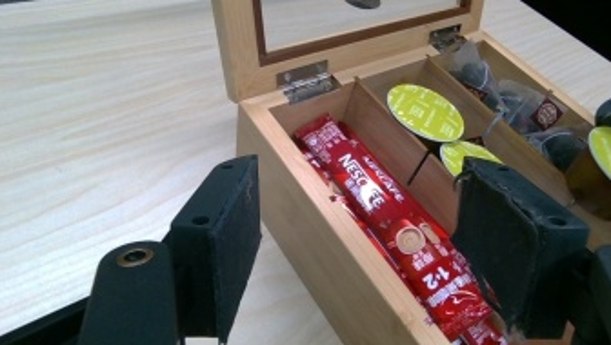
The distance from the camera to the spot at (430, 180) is 9.0 inches.
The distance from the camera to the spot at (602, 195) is 7.6 inches.
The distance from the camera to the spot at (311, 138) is 9.7 inches.
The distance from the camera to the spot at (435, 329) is 6.3 inches.
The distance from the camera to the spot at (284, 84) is 9.4 inches.
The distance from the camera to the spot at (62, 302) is 8.6 inches.
